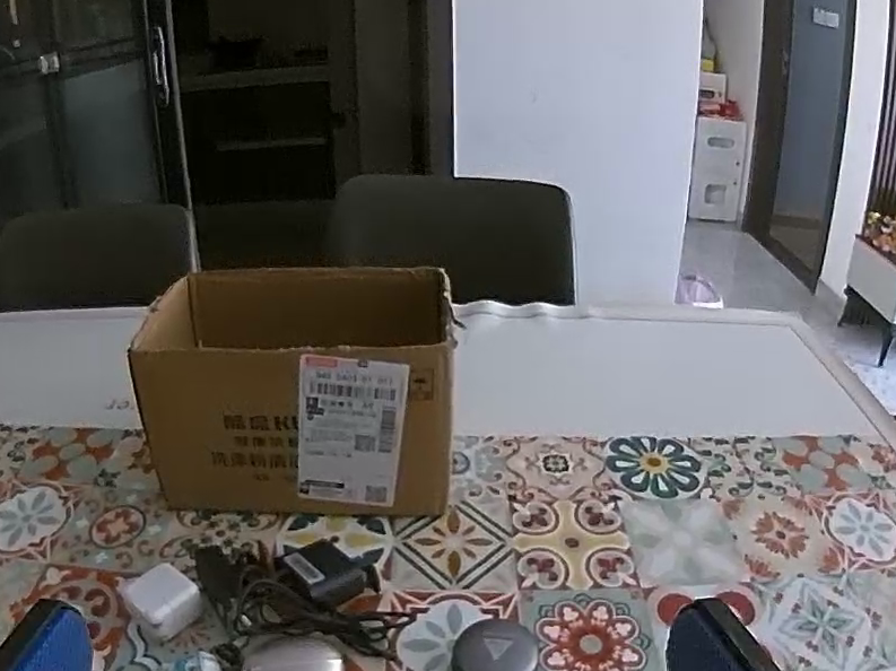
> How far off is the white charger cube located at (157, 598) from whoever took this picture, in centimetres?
approx. 44.3 centimetres
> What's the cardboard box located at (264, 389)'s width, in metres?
approx. 0.232 metres
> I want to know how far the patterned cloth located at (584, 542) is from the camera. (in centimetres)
approx. 51.5 centimetres
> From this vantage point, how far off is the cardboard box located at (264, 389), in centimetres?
approx. 48.7 centimetres
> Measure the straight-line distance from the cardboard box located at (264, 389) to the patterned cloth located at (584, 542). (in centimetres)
approx. 26.8 centimetres
